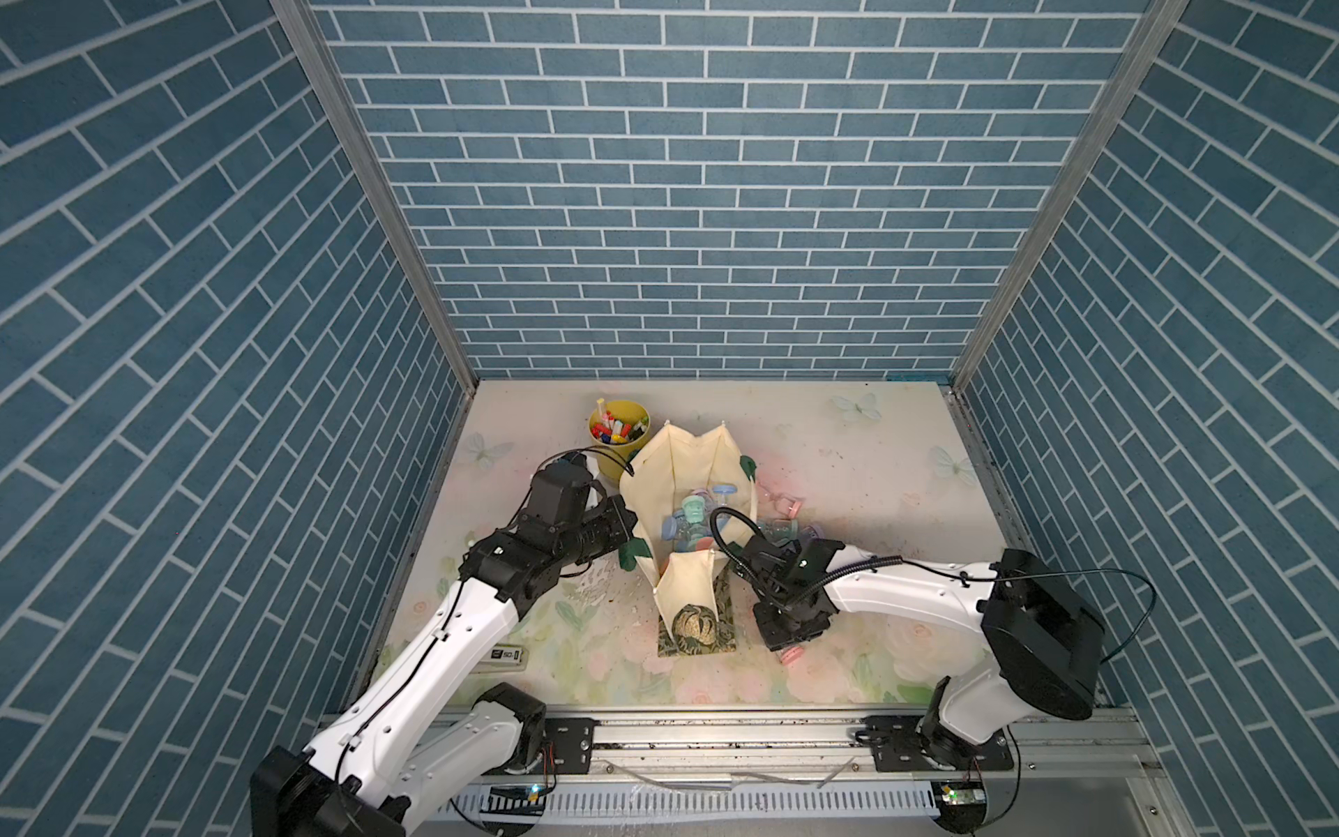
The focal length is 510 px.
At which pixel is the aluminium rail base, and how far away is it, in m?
(581, 770), 0.730 m
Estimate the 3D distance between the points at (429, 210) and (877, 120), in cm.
79.5
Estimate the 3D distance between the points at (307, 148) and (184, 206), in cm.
24.8
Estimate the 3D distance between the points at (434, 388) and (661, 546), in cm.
62.0
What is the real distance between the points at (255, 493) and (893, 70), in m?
1.066
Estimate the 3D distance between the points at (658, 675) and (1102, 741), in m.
0.676
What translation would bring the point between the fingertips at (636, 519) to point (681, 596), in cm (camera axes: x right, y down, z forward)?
6.8, 11.4, -0.8
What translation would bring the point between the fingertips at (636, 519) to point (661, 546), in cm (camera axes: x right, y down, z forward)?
2.9, 7.3, 14.1
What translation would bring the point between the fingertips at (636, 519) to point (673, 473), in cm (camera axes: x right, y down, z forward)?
4.8, -5.2, 19.3
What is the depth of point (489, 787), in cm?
72.4
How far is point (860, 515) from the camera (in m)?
1.013
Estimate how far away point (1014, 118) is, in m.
0.832
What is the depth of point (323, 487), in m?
0.777
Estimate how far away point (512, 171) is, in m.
0.891
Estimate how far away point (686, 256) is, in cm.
101.7
